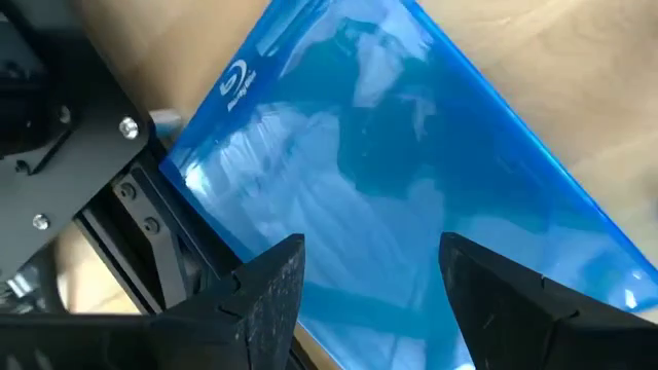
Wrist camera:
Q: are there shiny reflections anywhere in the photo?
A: yes, there are shiny reflections on the glossy plastic.
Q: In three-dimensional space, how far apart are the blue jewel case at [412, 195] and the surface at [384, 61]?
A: roughly 5.2 cm
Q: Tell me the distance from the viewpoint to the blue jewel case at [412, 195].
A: roughly 13.2 cm
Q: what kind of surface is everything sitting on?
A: a light wooden surface
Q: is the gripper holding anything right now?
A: no, its black fingers are open and don't seem to be holding anything.
